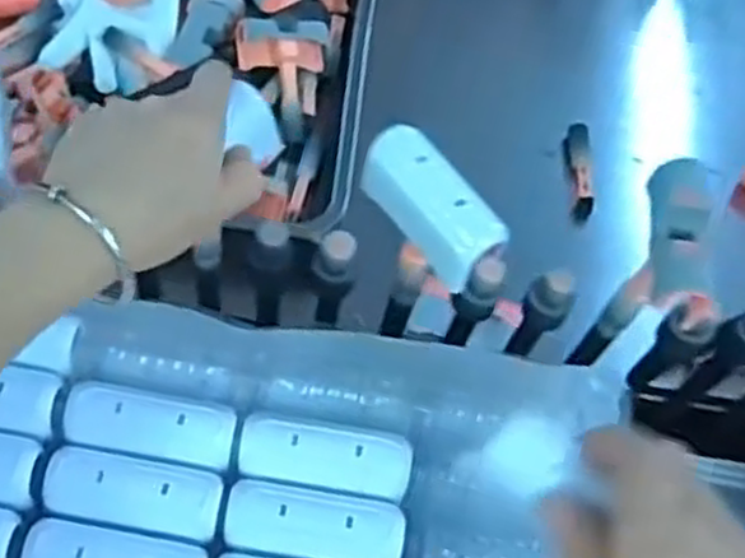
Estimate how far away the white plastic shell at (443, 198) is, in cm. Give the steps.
Edge pixels: (385, 129), (496, 259)
True size ≈ 8.0 cm
Apparent size = √((496 − 385)² + (259 − 129)²) = 171 px
Focal length ≈ 950 px
Depth = focal length × true size ÷ apparent size = 950 × 8.0 ÷ 171 = 44.4 cm
